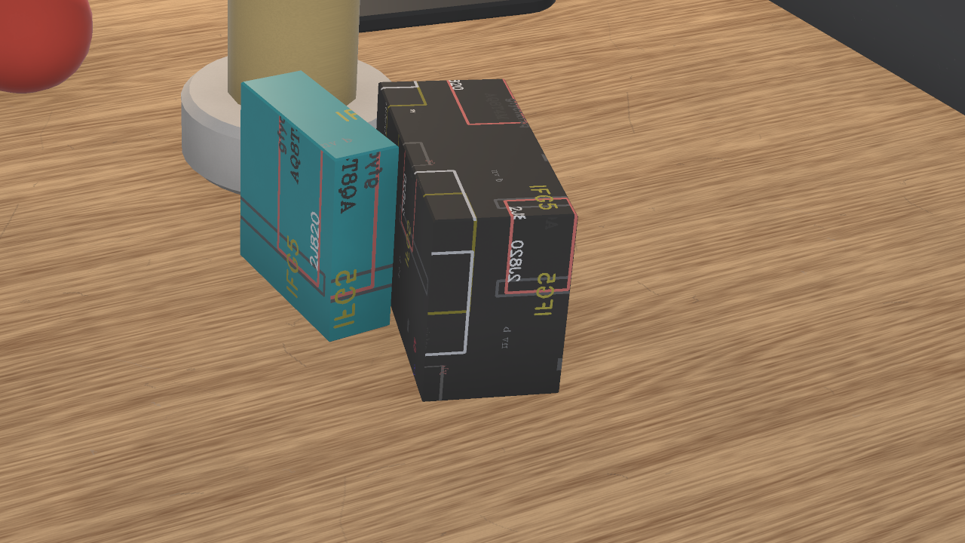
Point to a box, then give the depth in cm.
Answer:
(476, 241), 68.4 cm

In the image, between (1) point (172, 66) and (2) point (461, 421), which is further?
(1) point (172, 66)

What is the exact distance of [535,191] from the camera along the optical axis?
0.702m

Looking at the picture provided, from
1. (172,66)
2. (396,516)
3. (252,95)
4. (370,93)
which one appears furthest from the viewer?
(172,66)

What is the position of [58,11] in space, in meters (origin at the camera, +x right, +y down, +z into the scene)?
(-0.209, -0.128, 0.899)

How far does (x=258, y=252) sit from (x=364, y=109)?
109 millimetres

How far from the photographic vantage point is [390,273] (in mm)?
750

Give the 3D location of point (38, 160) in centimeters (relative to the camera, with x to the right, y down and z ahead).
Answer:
(-21.2, -5.3, 87.1)

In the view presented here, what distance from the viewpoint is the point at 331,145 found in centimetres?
71.7

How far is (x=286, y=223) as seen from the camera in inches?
29.83

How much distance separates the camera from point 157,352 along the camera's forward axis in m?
0.735

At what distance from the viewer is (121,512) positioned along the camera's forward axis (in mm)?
645

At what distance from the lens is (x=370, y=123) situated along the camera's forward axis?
852 mm

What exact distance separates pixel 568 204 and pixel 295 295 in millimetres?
137

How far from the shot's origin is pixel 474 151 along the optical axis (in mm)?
728

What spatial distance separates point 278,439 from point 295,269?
0.313ft

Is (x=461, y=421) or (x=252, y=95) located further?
(x=252, y=95)

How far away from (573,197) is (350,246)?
0.574 feet
